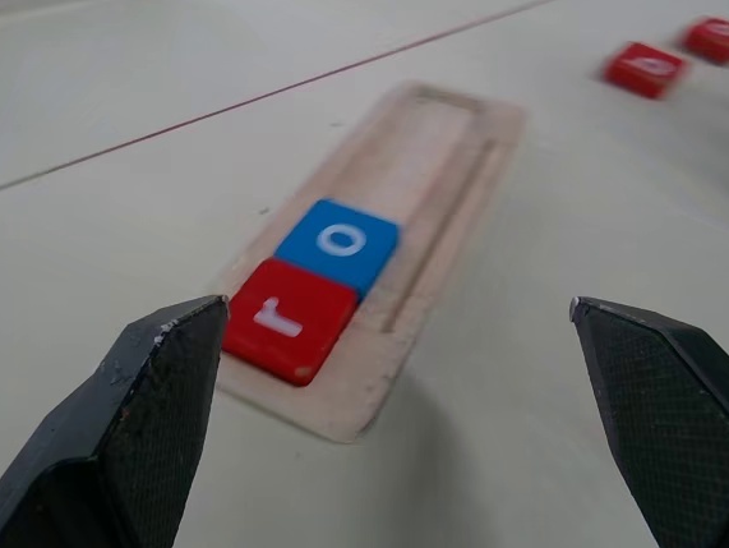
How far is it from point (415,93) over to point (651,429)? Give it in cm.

19.3 centimetres

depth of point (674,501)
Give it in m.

0.070 metres

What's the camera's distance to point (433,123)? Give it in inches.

8.6 inches

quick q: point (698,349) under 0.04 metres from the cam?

no

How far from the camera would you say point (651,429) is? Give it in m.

0.076 metres

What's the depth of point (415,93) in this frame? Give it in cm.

23.5 centimetres

